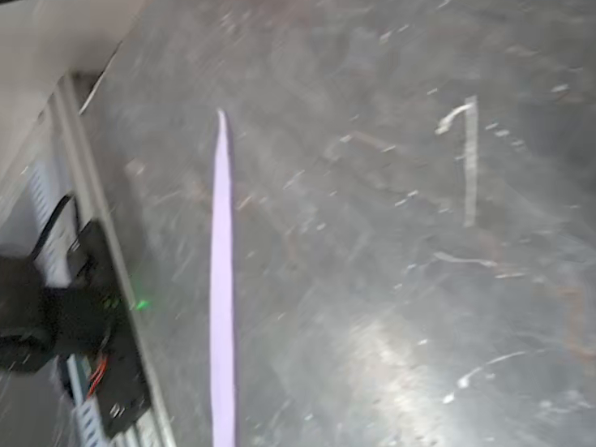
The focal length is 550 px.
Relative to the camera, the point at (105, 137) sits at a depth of 0.573 m.
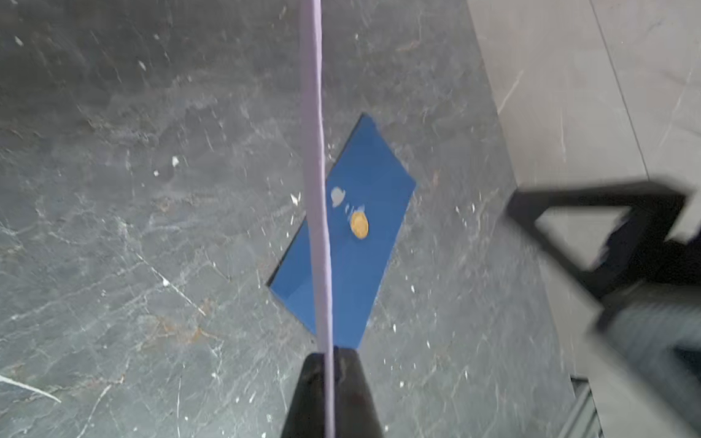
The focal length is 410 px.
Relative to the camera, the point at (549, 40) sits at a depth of 0.723 m.
